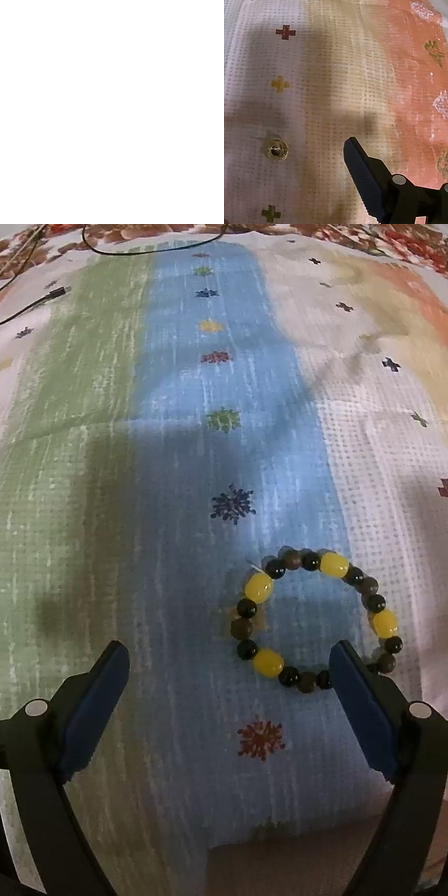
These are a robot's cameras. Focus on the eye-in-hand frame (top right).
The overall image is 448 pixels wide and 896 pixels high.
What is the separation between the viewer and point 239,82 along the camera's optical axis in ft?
0.52

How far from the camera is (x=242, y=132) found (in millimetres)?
149

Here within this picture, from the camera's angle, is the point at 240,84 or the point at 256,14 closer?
the point at 240,84

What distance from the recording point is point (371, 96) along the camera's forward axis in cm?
18.6

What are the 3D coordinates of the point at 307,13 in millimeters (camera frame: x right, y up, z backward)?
(-27, 107, -191)

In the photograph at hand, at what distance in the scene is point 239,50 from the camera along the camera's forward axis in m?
0.17

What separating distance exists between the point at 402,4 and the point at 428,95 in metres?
0.13

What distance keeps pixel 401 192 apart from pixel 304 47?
0.505 ft

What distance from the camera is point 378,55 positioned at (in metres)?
0.20

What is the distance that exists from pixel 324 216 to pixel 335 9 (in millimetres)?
211

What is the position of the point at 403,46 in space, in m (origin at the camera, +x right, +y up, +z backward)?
(0.084, 0.074, -0.212)

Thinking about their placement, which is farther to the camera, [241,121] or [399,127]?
[399,127]

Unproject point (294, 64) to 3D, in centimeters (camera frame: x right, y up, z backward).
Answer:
(-3.8, 4.4, -17.4)

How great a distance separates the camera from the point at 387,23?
21.5 cm

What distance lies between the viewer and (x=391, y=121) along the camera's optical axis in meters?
0.19

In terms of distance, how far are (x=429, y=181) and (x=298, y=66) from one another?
7.08 inches

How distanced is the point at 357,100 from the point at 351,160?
7.7 cm

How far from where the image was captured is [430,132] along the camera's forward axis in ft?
0.65

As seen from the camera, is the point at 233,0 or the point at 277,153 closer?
the point at 277,153

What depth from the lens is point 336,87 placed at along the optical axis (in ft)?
0.58

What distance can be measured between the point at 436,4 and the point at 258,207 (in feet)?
1.24
